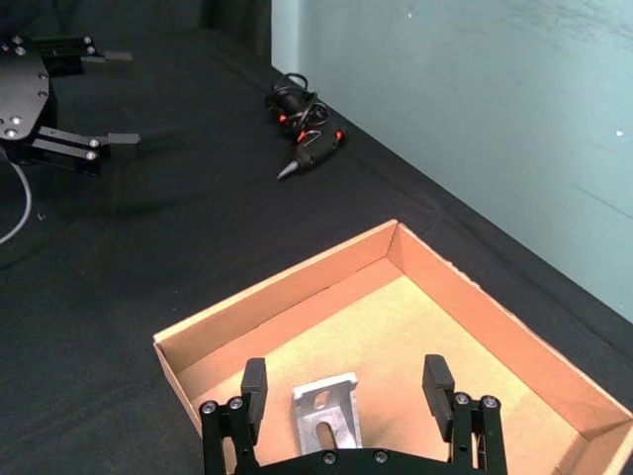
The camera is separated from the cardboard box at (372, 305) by 301 millimetres.
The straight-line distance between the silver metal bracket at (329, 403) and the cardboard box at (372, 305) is 91 millimetres.
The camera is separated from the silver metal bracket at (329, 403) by 231 millimetres.
